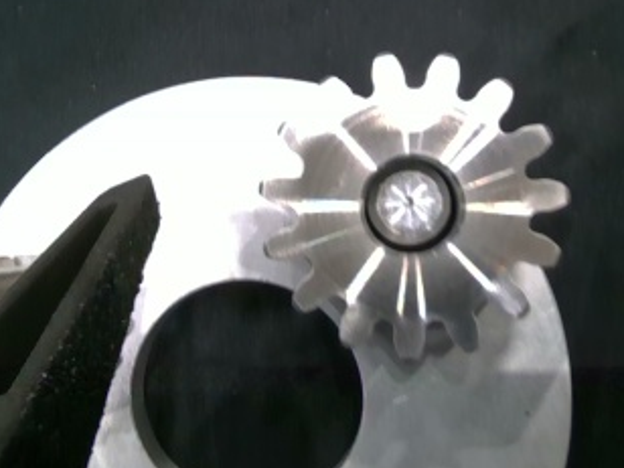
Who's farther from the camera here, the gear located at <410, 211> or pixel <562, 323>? pixel <562, 323>
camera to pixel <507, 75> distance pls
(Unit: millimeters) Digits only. 140
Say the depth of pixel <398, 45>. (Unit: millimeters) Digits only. 144
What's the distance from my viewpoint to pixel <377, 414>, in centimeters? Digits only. 14
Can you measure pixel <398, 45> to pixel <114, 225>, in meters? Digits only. 0.07
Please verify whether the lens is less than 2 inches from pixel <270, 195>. no
